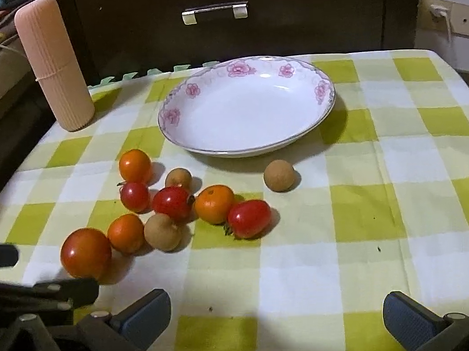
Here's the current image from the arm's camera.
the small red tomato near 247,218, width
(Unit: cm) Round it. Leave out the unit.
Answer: 3
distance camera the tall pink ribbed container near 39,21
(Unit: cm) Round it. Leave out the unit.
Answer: 25
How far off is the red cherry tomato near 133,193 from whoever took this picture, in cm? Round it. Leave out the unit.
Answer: 27
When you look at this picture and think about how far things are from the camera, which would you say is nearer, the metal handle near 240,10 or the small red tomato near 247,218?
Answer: small red tomato
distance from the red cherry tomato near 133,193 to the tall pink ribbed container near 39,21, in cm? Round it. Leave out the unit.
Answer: 24
